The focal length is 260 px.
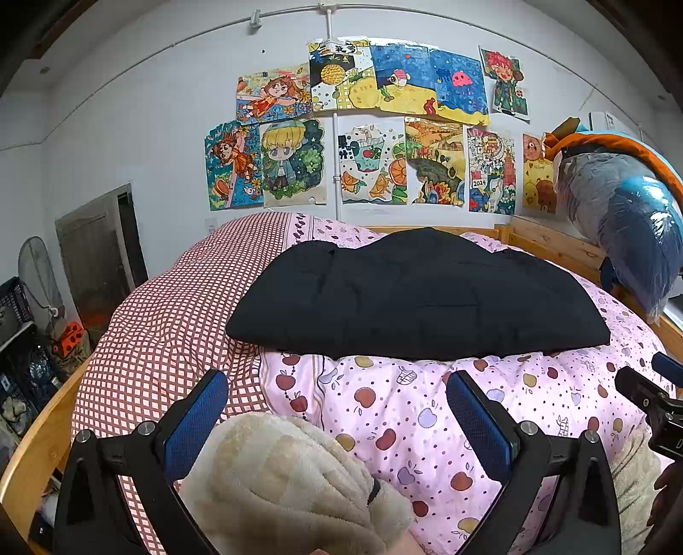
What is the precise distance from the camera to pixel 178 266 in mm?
433

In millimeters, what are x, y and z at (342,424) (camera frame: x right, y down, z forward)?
(4, 115, 220)

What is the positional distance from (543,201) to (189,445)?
57.08 inches

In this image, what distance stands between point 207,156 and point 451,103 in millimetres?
1032

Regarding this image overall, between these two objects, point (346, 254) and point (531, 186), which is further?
point (531, 186)

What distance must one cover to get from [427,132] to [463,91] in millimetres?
285

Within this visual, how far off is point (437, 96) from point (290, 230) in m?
0.834

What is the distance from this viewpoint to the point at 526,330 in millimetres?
241

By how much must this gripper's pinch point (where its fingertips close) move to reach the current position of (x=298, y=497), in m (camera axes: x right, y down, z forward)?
(-0.025, 0.093, 0.002)

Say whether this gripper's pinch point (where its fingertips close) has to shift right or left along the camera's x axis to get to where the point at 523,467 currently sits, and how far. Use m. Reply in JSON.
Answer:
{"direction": "right", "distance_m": 0.049}

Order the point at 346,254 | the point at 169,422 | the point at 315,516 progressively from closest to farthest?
the point at 169,422 < the point at 315,516 < the point at 346,254

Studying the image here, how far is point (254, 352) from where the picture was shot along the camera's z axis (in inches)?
11.11

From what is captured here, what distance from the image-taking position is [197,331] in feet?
0.928

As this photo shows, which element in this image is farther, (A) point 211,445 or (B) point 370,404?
(B) point 370,404

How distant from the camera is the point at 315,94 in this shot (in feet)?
2.592

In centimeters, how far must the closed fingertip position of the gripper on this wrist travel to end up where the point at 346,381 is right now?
11.8

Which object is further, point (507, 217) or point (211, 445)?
point (507, 217)

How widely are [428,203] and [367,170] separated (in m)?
0.281

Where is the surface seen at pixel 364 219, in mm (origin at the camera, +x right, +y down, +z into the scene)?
(105, -302, 1010)

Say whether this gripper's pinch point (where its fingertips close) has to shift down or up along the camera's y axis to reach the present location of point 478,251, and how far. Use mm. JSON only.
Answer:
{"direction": "up", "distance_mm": 101}

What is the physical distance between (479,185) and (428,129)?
1.047 ft

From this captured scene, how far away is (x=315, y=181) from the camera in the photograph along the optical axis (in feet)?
3.115

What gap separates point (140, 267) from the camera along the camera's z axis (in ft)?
3.535

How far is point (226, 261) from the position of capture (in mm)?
441

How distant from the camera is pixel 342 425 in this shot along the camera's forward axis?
0.219 metres

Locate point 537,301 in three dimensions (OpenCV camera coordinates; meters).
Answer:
(0.243, 0.006, 0.255)

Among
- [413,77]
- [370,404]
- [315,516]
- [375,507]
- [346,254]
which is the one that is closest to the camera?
[315,516]
